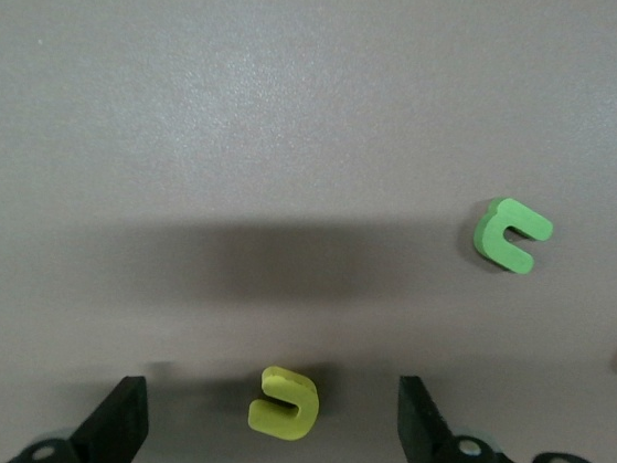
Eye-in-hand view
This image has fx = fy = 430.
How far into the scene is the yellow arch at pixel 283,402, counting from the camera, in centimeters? Roughly 16.7 centimeters from the viewpoint.
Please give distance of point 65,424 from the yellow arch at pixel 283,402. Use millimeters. Roughly 83 millimeters in a straight line.
